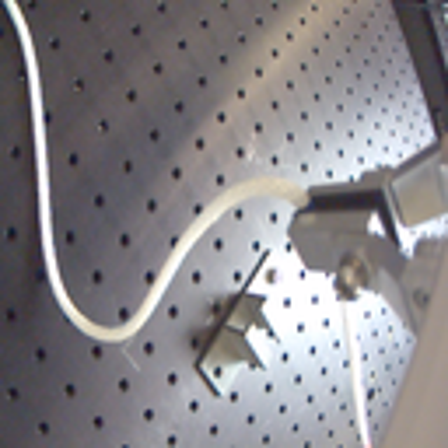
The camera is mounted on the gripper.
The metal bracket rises 2.9 cm from the table.
